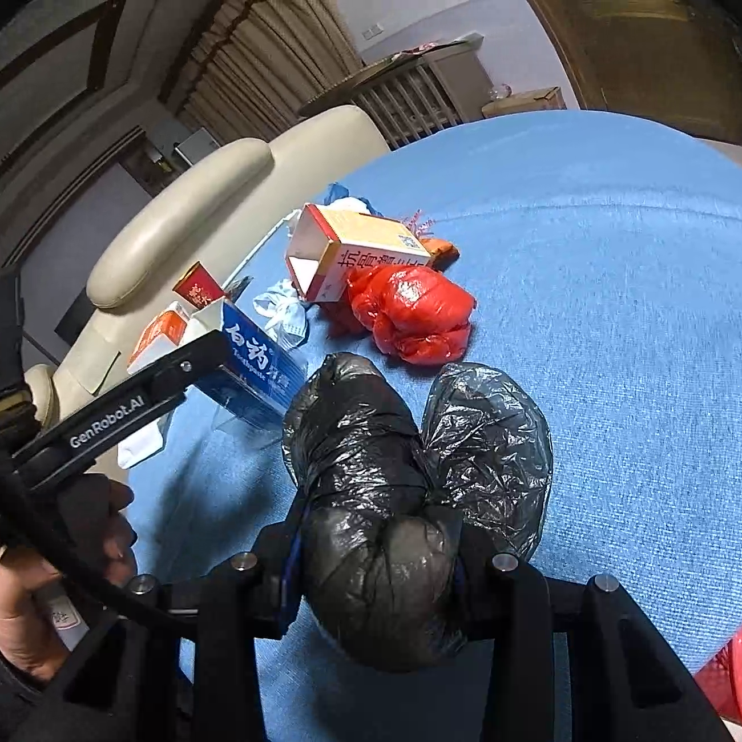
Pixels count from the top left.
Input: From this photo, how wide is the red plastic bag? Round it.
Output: Approx. 0.06 meters.
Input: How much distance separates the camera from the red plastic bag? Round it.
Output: Approx. 0.18 meters.
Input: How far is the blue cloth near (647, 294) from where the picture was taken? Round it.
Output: Approx. 0.14 meters.
